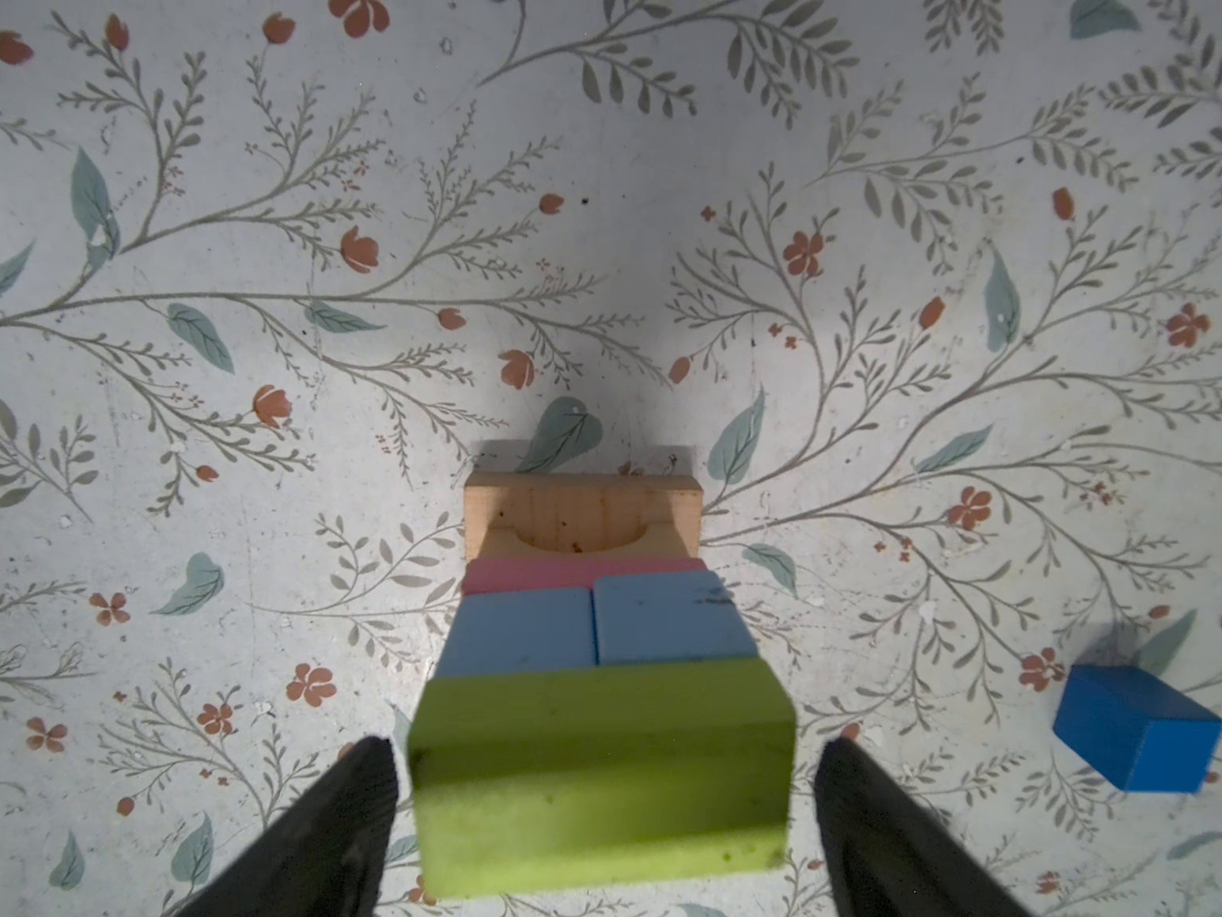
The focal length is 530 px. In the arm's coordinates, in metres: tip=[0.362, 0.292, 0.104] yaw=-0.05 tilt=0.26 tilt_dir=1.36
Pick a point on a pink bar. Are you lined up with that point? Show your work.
Pink bar: at (584, 574)
Spot straight below the gripper: (603, 766)
Offset right in the image ~ -0.003 m
Offset up in the image ~ 0.018 m
Image right, in the arm's axes = (cos(yaw), sin(yaw)) = (cos(-0.05), sin(-0.05)) = (0.999, -0.050)
Image up, in the arm's axes = (-sin(yaw), cos(yaw)) = (0.050, 0.999)
Move = offset right * image right + offset up * image up = -0.003 * (0.999, -0.050) + 0.018 * (0.050, 0.999) = (-0.002, 0.018) m
Goal = tip + move = (0.362, 0.292) + (-0.002, 0.018) = (0.360, 0.310) m
Distance to move = sqrt((-0.002)**2 + 0.018**2) = 0.018 m
Lined up (within 0.02 m)? 0.018 < 0.02, so yes
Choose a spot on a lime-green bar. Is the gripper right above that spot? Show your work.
Lime-green bar: at (600, 780)
Spot straight below the gripper: (603, 766)
Offset right in the image ~ 0.000 m
Offset up in the image ~ 0.006 m (measured parallel to the ground, though from here the point appears below the landing spot)
Image right, in the arm's axes = (cos(yaw), sin(yaw)) = (cos(-0.05), sin(-0.05)) = (0.999, -0.050)
Image up, in the arm's axes = (-sin(yaw), cos(yaw)) = (0.050, 0.999)
Move = offset right * image right + offset up * image up = 0.000 * (0.999, -0.050) + 0.006 * (0.050, 0.999) = (0.000, 0.006) m
Goal = tip + move = (0.362, 0.292) + (0.000, 0.006) = (0.362, 0.298) m
Distance to move = sqrt(0.000**2 + 0.006**2) = 0.006 m
Lined up (within 0.02 m)? 0.006 < 0.02, so yes
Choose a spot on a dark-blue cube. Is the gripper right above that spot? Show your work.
Dark-blue cube: at (1134, 732)
Spot straight below the gripper: (603, 766)
Offset right in the image ~ 0.192 m
Offset up in the image ~ -0.058 m (measured parallel to the ground, though from here the point appears above the landing spot)
Image right, in the arm's axes = (cos(yaw), sin(yaw)) = (cos(-0.05), sin(-0.05)) = (0.999, -0.050)
Image up, in the arm's axes = (-sin(yaw), cos(yaw)) = (0.050, 0.999)
Move = offset right * image right + offset up * image up = 0.192 * (0.999, -0.050) + (-0.058) * (0.050, 0.999) = (0.189, -0.068) m
Goal = tip + move = (0.362, 0.292) + (0.189, -0.068) = (0.551, 0.224) m
Distance to move = sqrt(0.189**2 + (-0.068)**2) = 0.201 m
Lined up (within 0.02 m)? 0.201 >= 0.02, so no
